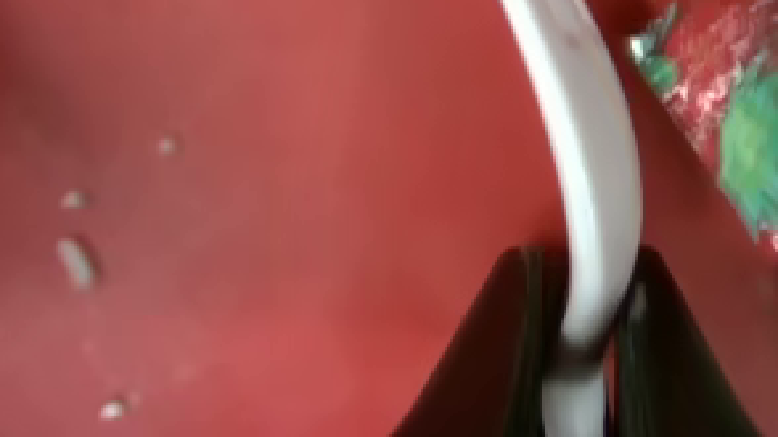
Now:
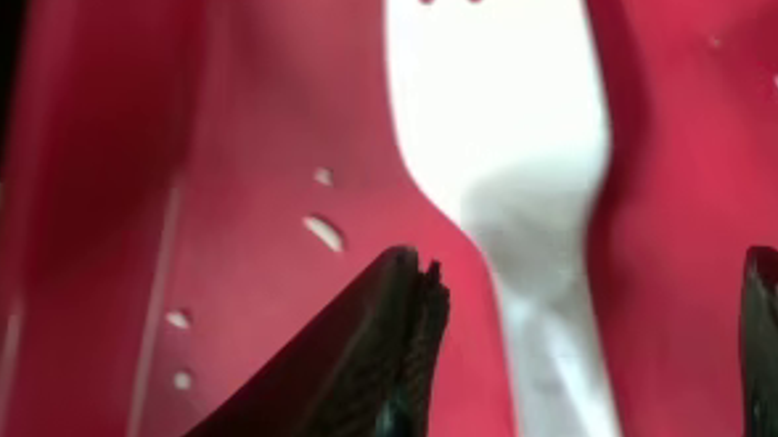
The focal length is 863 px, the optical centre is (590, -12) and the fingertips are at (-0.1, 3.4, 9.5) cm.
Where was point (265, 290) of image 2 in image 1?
[6, 329]
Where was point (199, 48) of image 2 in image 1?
out of view
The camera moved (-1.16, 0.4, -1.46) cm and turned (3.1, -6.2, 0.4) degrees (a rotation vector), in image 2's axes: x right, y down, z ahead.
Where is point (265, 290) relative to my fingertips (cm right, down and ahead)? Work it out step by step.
In image 1: (6, 329)
Lens distortion: small
Without the rotation = (6, 329) rotated by (-3.1, 6.2, -0.4) degrees = (125, 364)
Disparity in x = 125 - 265 = -140 px
Pixels from centre = 125 - 590 = -465 px
Depth = (focal length · move right - pixels from centre · move ahead) / disparity = (863 · (-1.16) - (-465) · (-1.46)) / (-140) = (-1001.08 - 678.9) / (-140) = -1679.98 / (-140) = 12.0 cm
Right of the camera = (x - centre x) · depth / focal length = (265 - 590) · 12.0 / 863 = -4.5 cm
Down from the camera = (y - centre y) · depth / focal length = (290 - (-12)) · 12.0 / 863 = 4.2 cm
From the fingertips = (right, down, depth) - fingertips = (-4.5, 4.2, 12.0) - (-0.1, 3.4, 9.5) = (-4.4, 0.8, 2.5) cm
Would closing now pinch that exact spot? no
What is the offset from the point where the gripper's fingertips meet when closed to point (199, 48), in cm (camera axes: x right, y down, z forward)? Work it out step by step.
In image 1: out of view, so can't triangulate
Depth ≈ 11.5 cm
Right of the camera = (x - centre x) · depth / focal length = (199 - 590) · 11.5 / 863 = -5.2 cm
Down from the camera = (y - centre y) · depth / focal length = (48 - (-12)) · 11.5 / 863 = 0.8 cm
From the fingertips = (right, down, depth) - fingertips = (-5.2, 0.8, 11.5) - (-0.1, 3.4, 9.5) = (-5.1, -2.6, 2.0) cm
Would closing now pinch that exact spot? no
